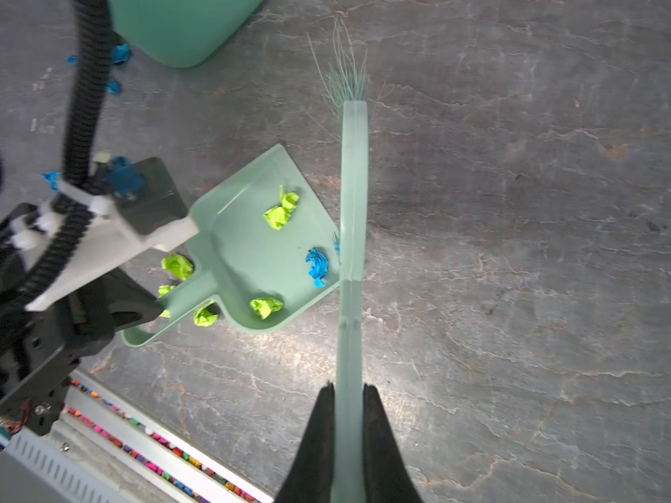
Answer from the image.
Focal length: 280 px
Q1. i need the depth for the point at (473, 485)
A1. roughly 24.9 centimeters

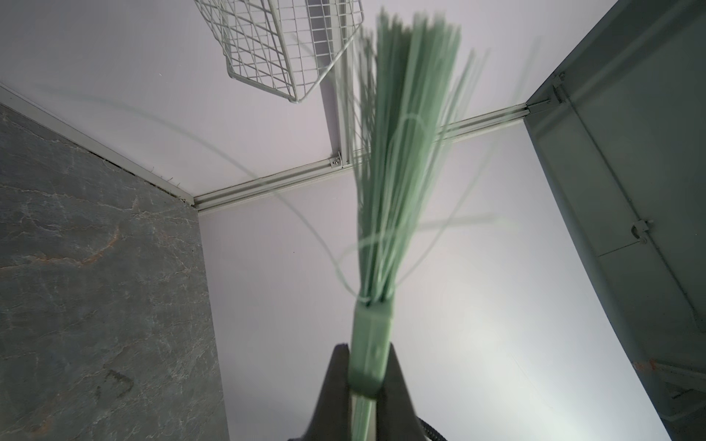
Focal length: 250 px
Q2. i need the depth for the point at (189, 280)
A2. roughly 49.2 centimeters

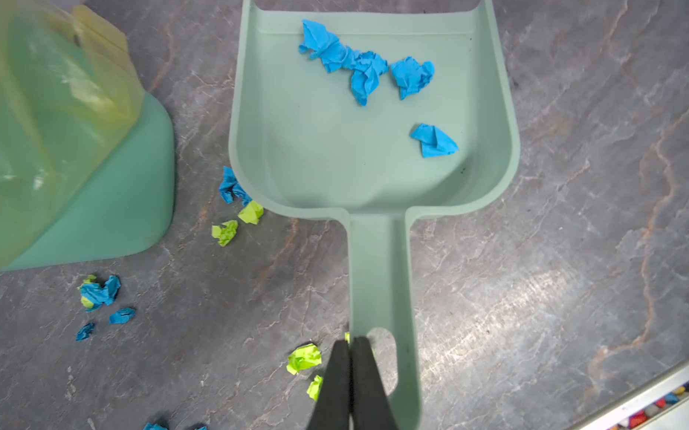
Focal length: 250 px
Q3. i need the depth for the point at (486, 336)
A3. roughly 22.2 centimeters

